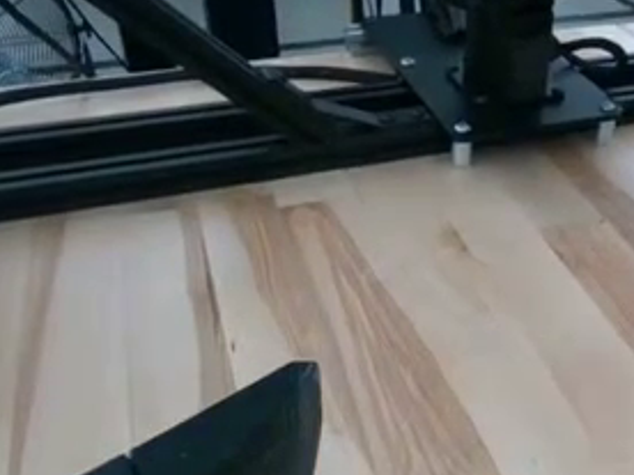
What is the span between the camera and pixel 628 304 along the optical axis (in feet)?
1.168

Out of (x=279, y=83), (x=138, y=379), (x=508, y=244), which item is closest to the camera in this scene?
(x=138, y=379)

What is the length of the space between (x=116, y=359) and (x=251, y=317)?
6.2cm

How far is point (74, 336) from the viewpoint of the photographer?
0.370 metres

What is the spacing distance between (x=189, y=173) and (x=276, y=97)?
6.8 centimetres

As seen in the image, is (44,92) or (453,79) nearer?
(453,79)

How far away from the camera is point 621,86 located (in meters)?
0.544

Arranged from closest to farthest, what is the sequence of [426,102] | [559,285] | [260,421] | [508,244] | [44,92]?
[260,421]
[559,285]
[508,244]
[426,102]
[44,92]

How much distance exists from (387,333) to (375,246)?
0.071 metres

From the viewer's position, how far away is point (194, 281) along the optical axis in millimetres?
398

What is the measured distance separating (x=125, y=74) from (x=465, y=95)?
25.2 centimetres

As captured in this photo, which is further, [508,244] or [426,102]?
[426,102]

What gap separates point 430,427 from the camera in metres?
0.306

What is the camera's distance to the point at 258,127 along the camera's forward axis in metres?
0.492

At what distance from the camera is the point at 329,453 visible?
30.0 centimetres

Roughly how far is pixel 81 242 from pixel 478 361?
227 millimetres

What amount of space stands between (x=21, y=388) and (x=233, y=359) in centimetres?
8.7

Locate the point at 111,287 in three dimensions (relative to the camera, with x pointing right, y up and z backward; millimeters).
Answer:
(-99, -26, -398)

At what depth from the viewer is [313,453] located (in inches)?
4.11

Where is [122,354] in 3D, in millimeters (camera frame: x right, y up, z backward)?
(-85, -53, -357)

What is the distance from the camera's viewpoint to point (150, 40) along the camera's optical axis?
1.349ft

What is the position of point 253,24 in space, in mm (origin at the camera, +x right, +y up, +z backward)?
(-64, 233, -856)
